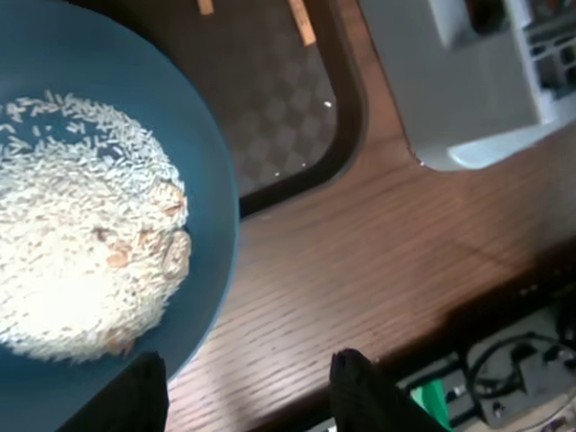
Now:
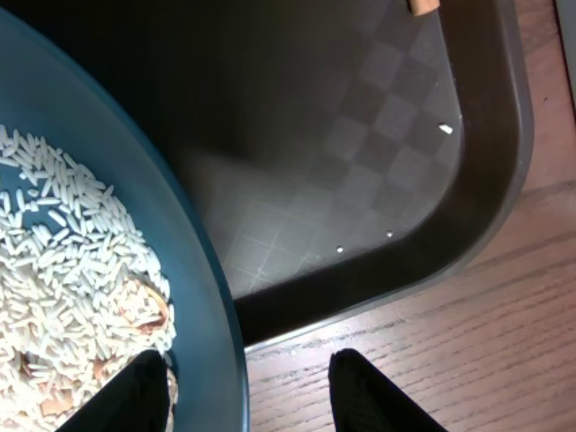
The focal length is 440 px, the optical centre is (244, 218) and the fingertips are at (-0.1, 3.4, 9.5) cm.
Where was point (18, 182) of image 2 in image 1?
[95, 131]
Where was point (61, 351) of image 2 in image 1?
[121, 225]
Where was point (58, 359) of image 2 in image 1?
[120, 230]
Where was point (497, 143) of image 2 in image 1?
[352, 111]
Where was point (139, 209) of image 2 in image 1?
[166, 143]
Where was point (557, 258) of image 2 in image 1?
[398, 180]
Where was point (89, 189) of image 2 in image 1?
[137, 133]
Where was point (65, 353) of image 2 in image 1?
[124, 226]
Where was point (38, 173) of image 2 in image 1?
[107, 125]
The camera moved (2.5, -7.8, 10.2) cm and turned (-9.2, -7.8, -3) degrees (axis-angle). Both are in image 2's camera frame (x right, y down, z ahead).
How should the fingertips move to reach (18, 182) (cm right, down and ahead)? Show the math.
Same point in image 1: (95, 131)
Lens distortion: small
Without the rotation = (95, 131) rotated by (9.2, 7.8, 3) degrees = (161, 53)
Parallax in x = 161 − 18 = 143 px
Pixels from centre = 161 − 244 = -83 px
Depth = (focal length × move right − pixels from centre × move ahead) ÷ parallax = (440 × 2.5 − (-83) × 10.2) ÷ 143 = (1100 − (-846.6)) ÷ 143 = 1946.6 ÷ 143 = 13.6 cm
Right of the camera = (x − centre x) × depth ÷ focal length = (18 − 244) × 13.6 ÷ 440 = -7.0 cm
Down from the camera = (y − centre y) × depth ÷ focal length = (182 − 218) × 13.6 ÷ 440 = -1.1 cm
From the fingertips = (right, down, depth) − fingertips = (-7.0, -1.1, 13.6) − (-0.1, 3.4, 9.5) = (-6.9, -4.5, 4.1) cm
Would closing now pinch that exact spot? no
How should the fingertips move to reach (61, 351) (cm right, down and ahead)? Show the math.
Same point in image 1: (121, 225)
Lens distortion: small
Without the rotation = (121, 225) rotated by (9.2, 7.8, 3) degrees = (184, 150)
Parallax in y = 150 − 351 = -201 px
Pixels from centre = 150 − 218 = -68 px
Depth = (focal length × move down − pixels from centre × move ahead) ÷ parallax = (440 × (-7.8) − (-68) × 10.2) ÷ (-201) = (-3432 − (-693.6)) ÷ (-201) = -2738.4 ÷ (-201) = 13.6 cm
Right of the camera = (x − centre x) × depth ÷ focal length = (61 − 244) × 13.6 ÷ 440 = -5.7 cm
Down from the camera = (y − centre y) × depth ÷ focal length = (351 − 218) × 13.6 ÷ 440 = 4.1 cm
From the fingertips = (right, down, depth) − fingertips = (-5.7, 4.1, 13.6) − (-0.1, 3.4, 9.5) = (-5.6, 0.7, 4.1) cm
Would closing now pinch that exact spot? no
